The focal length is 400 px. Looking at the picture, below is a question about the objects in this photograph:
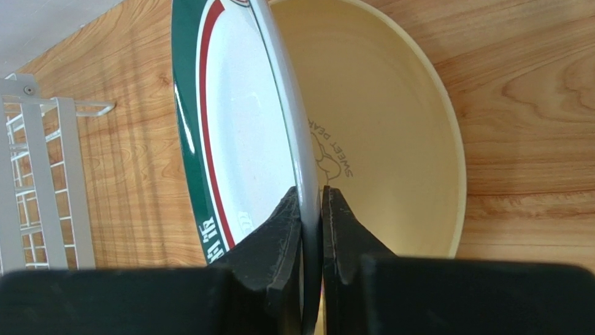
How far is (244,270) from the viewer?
74 mm

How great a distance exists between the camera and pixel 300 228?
103mm

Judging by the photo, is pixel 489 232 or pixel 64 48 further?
pixel 64 48

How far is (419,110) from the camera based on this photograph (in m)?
0.195

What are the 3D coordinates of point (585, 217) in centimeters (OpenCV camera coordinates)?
(12.4, 2.2, 16.5)

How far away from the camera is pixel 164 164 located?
356 mm

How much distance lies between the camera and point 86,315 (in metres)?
0.033

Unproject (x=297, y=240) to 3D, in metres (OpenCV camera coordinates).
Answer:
(0.000, 0.017, 0.095)

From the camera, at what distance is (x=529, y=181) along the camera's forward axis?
0.583 feet

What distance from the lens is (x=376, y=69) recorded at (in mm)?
204

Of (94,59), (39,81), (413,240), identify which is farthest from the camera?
(39,81)

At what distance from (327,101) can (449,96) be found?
0.066m

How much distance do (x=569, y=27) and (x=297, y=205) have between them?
144mm

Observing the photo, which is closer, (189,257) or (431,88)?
(431,88)

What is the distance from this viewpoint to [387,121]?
8.14 inches

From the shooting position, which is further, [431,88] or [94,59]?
[94,59]

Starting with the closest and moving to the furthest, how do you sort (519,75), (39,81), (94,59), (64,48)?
(519,75) < (94,59) < (64,48) < (39,81)

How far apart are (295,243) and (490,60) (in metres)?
0.147

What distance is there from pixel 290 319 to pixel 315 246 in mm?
34

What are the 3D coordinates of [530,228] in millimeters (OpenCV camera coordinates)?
(108, 28, 179)

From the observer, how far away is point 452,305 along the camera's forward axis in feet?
0.104

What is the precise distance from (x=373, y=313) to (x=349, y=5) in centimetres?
19.3

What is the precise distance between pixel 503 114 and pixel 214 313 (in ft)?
0.605
